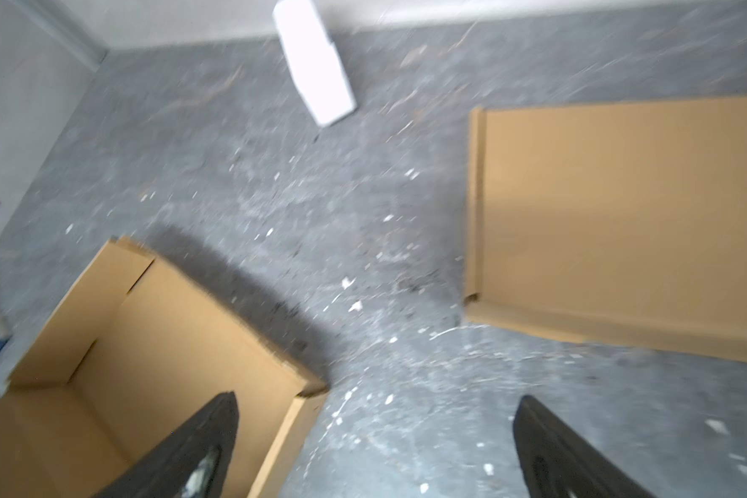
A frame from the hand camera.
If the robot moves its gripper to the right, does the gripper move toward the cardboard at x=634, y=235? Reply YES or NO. YES
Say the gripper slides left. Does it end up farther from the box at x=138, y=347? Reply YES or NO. NO
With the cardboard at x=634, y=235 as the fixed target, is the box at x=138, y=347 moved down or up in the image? up
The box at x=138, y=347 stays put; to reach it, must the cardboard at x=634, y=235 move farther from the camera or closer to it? farther
